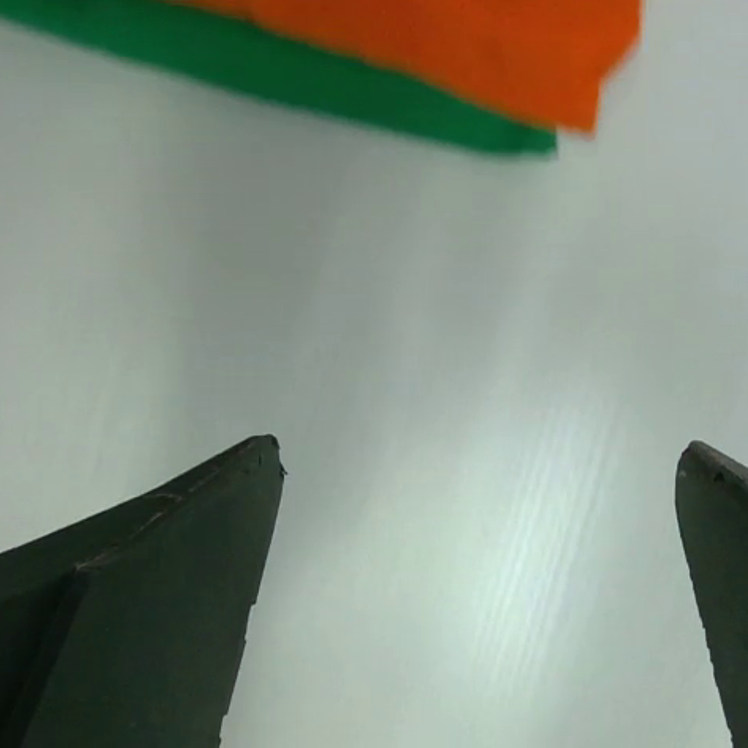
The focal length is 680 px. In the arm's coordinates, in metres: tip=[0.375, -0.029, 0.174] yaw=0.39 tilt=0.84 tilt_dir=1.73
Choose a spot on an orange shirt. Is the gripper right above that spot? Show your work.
Orange shirt: at (423, 37)
Going straight down, the gripper lands at: (384, 392)
Offset right in the image ≈ 0.014 m
Offset up in the image ≈ 0.145 m
Image right, in the arm's axes = (cos(yaw), sin(yaw)) = (cos(0.39), sin(0.39)) = (0.925, 0.380)
Image up, in the arm's axes = (-sin(yaw), cos(yaw)) = (-0.380, 0.925)
Move = offset right × image right + offset up × image up = 0.014 × (0.925, 0.380) + 0.145 × (-0.380, 0.925) = (-0.042, 0.139) m
New position = tip + move = (0.375, -0.029) + (-0.042, 0.139) = (0.333, 0.110) m
Length of the move = √((-0.042)² + 0.139²) = 0.145 m
Lined up (within 0.02 m)? 0.145 ≥ 0.02, so no
